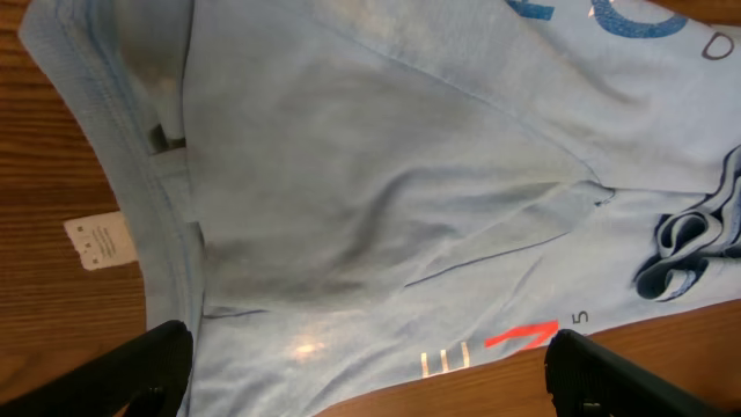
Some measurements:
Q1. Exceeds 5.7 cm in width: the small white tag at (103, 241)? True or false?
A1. False.

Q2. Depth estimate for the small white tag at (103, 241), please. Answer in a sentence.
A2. I'd estimate 16.9 cm.

